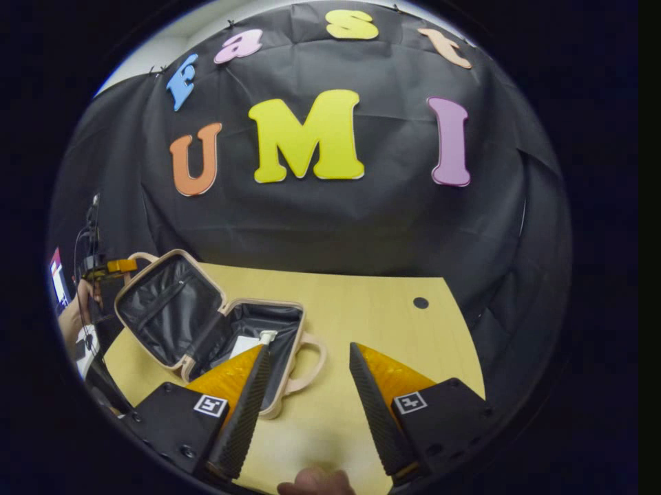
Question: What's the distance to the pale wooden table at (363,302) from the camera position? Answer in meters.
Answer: 0.672 meters

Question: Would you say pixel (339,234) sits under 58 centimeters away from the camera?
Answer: No

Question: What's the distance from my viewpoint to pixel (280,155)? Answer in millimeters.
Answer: 715 millimeters

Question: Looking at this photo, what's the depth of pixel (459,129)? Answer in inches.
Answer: 22.3 inches

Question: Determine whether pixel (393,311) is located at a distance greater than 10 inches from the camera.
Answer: Yes

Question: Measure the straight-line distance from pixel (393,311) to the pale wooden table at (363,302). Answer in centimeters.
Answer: 10.0 centimeters

